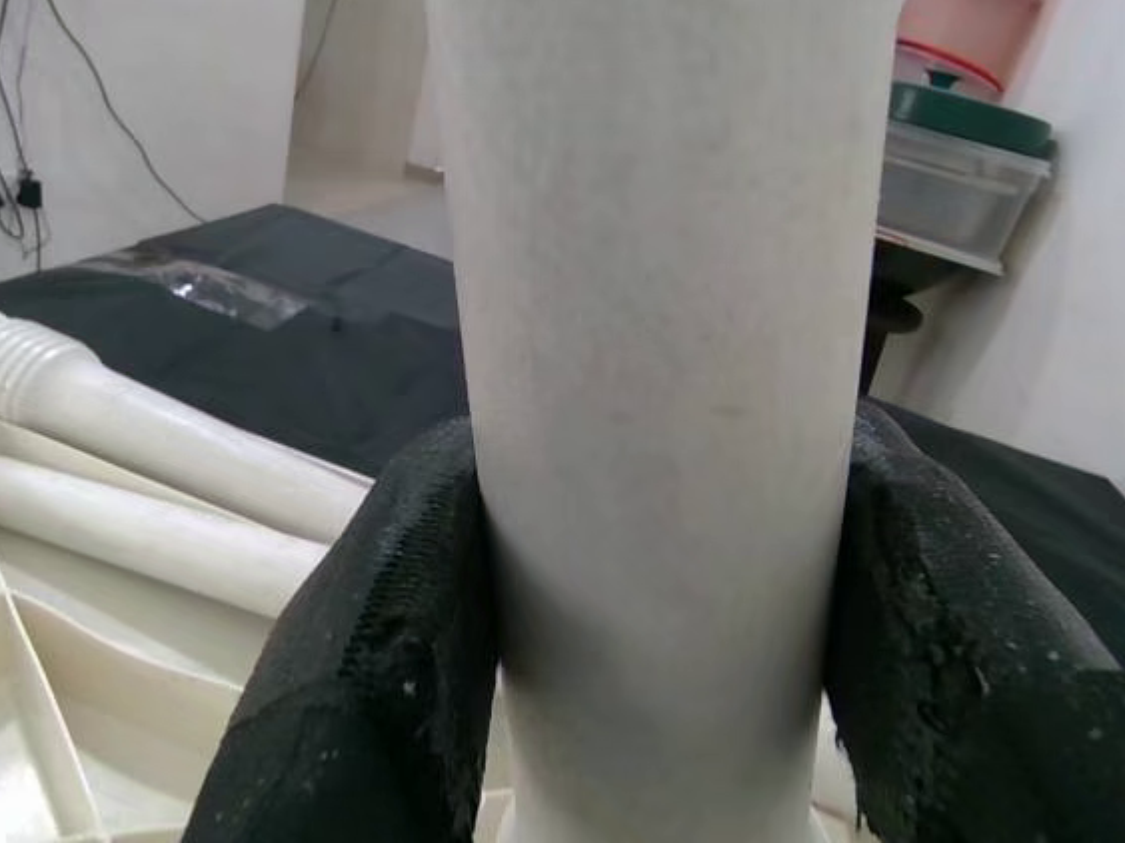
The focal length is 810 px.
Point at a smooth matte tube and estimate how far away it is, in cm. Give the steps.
Pixel: (218, 554)
Endpoints: (128, 567), (150, 498)
Apparent span = √((150 − 128)² + (567 − 498)²) = 72 px
Actual span ≈ 2.3 cm
Distance = focal length × actual span / apparent span = 810 × 2.3 / 72 = 25.9 cm
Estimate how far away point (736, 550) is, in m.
0.066
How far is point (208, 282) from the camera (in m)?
0.575
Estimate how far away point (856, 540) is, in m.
0.073
